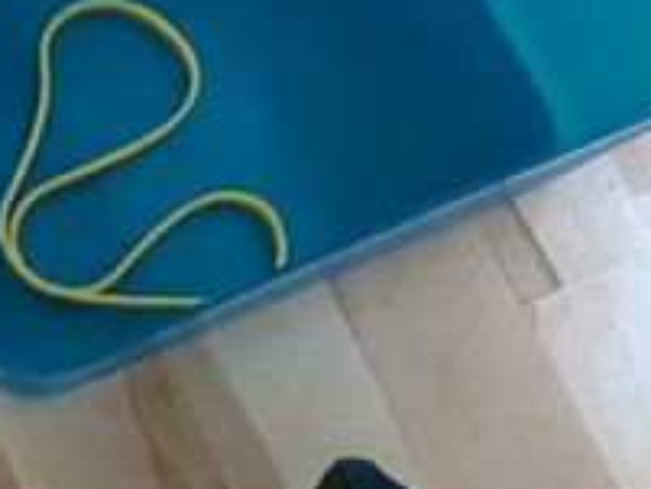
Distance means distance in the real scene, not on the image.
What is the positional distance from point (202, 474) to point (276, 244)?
0.192 feet

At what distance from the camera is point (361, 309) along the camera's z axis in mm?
267

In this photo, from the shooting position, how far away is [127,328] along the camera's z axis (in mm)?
242

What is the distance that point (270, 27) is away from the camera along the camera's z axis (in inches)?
11.14

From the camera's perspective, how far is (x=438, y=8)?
30.1cm

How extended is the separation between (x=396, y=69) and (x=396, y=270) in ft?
0.18

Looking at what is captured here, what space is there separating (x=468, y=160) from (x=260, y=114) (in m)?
0.05

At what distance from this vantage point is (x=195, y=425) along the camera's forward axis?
0.24 metres

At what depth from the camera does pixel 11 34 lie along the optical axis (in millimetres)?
259

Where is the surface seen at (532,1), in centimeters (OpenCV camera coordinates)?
(5.0, -6.1, 29.6)

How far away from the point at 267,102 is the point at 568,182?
3.20 inches

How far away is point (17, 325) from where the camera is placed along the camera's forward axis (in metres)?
0.23

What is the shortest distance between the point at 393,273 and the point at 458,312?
18 millimetres

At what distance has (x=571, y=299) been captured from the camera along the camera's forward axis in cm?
28.6

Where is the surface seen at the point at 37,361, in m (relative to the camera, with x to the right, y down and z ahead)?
(-0.065, 0.026, 0.233)

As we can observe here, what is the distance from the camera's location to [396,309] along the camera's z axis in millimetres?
270

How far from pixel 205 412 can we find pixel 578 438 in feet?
0.30

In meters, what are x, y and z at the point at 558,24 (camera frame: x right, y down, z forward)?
(0.055, -0.054, 0.292)
